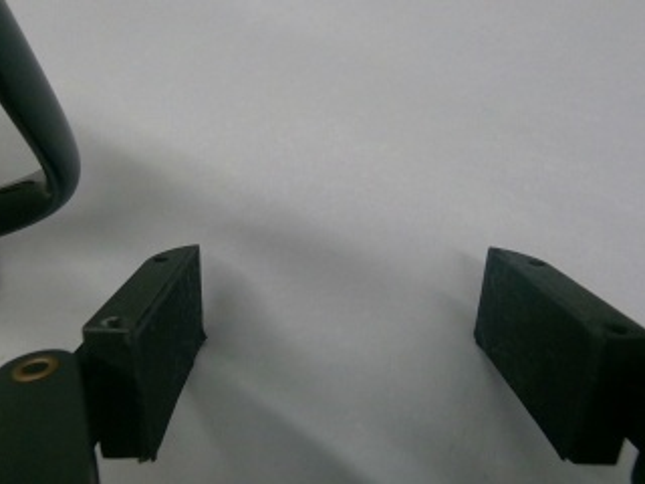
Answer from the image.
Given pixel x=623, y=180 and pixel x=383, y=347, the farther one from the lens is pixel x=623, y=180.
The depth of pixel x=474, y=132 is 0.139 metres.
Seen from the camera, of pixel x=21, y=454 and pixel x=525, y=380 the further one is pixel x=525, y=380.
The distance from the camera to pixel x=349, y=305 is 0.108 metres.
